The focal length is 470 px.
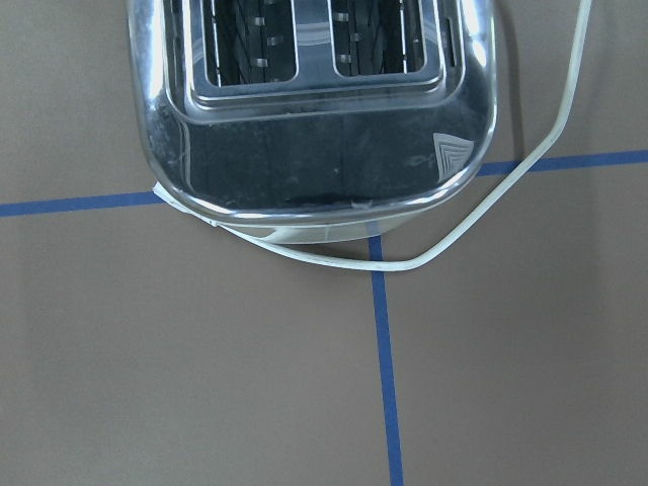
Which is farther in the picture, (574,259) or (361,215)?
(574,259)

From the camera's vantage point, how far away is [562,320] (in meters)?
0.366

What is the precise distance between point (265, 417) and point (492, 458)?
0.177 m

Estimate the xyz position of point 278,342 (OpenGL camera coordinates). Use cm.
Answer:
(-3.5, -7.6, -36.5)

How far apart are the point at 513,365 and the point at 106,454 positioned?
1.057 ft

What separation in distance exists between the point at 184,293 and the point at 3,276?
0.471ft

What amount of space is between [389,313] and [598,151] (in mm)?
211

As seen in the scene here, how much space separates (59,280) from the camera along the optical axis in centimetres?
36.8

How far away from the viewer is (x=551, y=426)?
362 millimetres

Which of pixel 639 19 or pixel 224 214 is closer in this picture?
pixel 224 214

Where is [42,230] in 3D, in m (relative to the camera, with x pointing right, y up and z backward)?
(-0.222, 0.012, -0.370)

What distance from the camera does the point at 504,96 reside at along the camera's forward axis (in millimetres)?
375

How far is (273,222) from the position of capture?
193mm

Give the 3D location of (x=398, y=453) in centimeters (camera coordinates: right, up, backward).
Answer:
(5.7, -16.0, -36.1)

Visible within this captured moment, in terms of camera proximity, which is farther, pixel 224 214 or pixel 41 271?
pixel 41 271

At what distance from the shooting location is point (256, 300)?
367 millimetres

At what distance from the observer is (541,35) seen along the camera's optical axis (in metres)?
0.377

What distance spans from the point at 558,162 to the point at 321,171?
0.870 feet

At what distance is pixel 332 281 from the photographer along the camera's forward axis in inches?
14.46

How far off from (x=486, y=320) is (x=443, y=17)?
243 millimetres

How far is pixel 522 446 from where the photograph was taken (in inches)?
14.24
